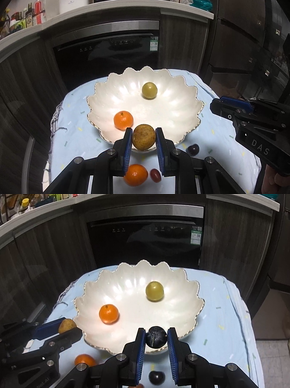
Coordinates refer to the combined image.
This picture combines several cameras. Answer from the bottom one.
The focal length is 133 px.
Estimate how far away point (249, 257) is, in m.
0.494
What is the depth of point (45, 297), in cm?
44.1
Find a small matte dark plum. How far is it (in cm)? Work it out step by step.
Position in the image: (156, 337)
Edges: (156, 326), (156, 349)
Size in the image = 349 − 326 = 23 px
Real size ≈ 2.2 cm
Distance from the camera = focal length × real size / size in the image = 133 × 2.2 / 23 = 12.7 cm
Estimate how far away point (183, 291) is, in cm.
32.3
